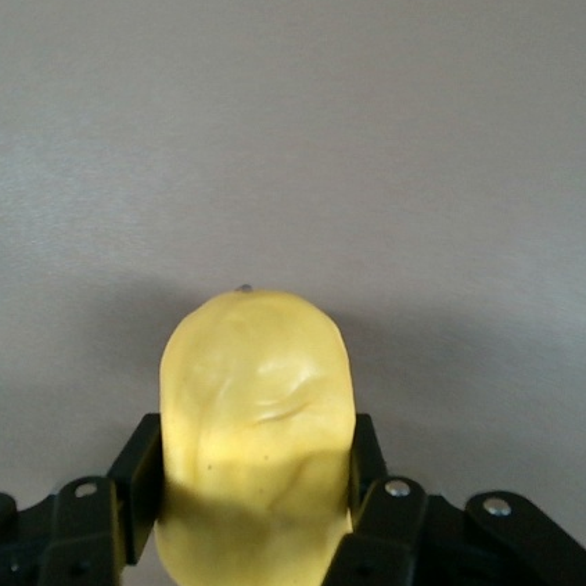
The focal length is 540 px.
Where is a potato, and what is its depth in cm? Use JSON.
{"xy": [252, 438], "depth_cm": 13.2}
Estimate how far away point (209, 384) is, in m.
0.134
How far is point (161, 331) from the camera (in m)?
0.195
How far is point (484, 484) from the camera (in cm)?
20.3
